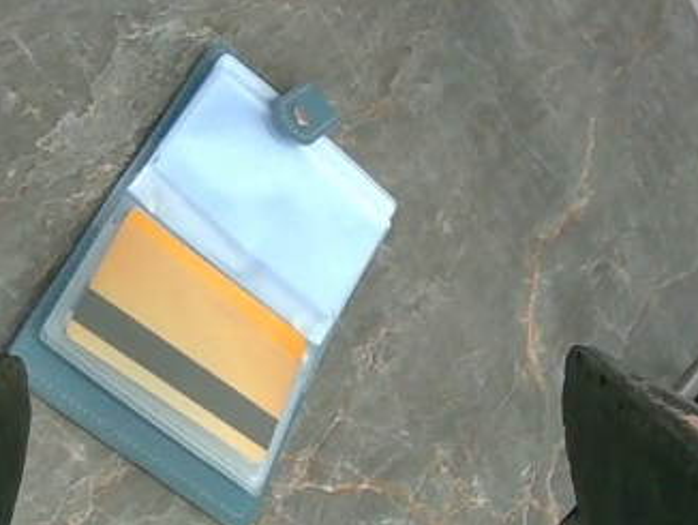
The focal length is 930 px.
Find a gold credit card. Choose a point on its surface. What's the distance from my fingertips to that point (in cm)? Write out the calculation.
Where the fingertips would meet: at (291, 373), depth: about 14.9 cm
Gold credit card: at (165, 320), depth: about 31.6 cm
Ahead = object depth - fingertip depth = 31.6 - 14.9 = 16.7 cm
Right of the fingertips: about -4.5 cm
Down from the fingertips: about 0.3 cm
Straight-line distance = sqrt(ahead^2 + right^2 + down^2) = sqrt(16.7^2 + (-4.5)^2 + 0.3^2) = 17.3 cm
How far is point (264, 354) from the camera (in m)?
0.338
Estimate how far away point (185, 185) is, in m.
0.334
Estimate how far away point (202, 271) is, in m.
0.331
